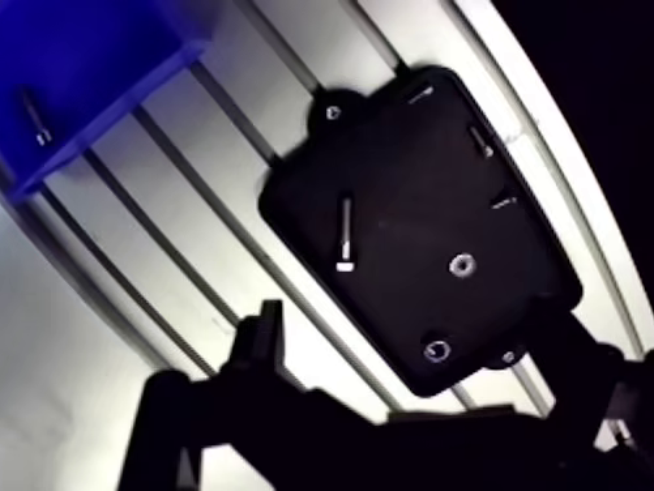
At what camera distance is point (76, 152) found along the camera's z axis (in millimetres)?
290

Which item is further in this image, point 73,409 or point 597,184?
point 73,409

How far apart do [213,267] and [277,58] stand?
0.150m

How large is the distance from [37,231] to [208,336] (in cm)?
15.8

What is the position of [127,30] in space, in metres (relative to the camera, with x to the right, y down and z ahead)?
(-0.128, -0.139, 0.284)

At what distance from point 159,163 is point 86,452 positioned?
29.7 centimetres

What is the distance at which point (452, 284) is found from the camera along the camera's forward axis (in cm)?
34.3

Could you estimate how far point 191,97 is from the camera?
304mm

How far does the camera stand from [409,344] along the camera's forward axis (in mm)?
361

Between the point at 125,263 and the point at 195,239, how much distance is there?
2.35 inches

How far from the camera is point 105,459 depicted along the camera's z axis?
416 millimetres

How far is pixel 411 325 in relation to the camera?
0.355m

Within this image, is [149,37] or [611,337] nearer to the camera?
[149,37]

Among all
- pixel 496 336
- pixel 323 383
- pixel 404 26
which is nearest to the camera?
pixel 404 26

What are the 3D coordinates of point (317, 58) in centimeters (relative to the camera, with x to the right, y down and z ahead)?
(-0.5, -11.5, 29.3)

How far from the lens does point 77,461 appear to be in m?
0.421

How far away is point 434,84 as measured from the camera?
0.291 m

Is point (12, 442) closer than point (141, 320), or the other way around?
point (141, 320)

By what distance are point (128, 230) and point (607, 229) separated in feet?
1.143

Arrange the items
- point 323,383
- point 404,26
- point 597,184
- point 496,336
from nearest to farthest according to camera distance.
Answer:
point 404,26
point 597,184
point 496,336
point 323,383

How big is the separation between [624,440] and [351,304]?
315mm

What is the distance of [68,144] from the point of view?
245 millimetres

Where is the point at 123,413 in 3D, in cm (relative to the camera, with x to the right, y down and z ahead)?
(-17.6, 14.5, 39.1)
